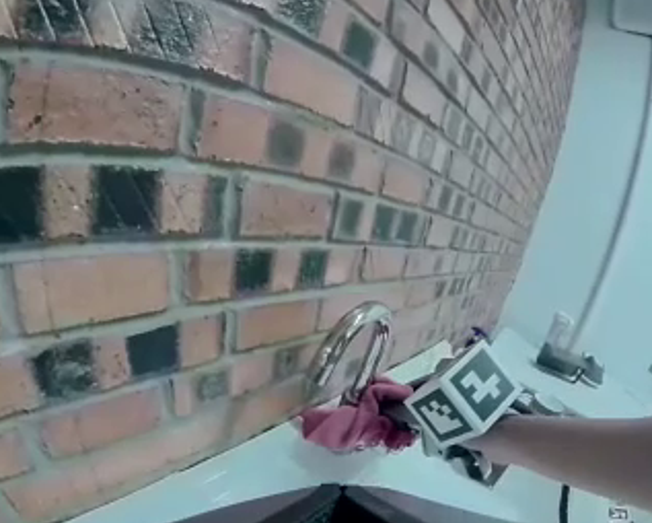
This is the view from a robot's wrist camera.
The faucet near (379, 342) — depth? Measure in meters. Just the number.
0.363
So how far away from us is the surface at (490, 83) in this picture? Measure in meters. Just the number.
0.529
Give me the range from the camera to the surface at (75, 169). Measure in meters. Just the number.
0.166
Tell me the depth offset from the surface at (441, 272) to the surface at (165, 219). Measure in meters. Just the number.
-0.417
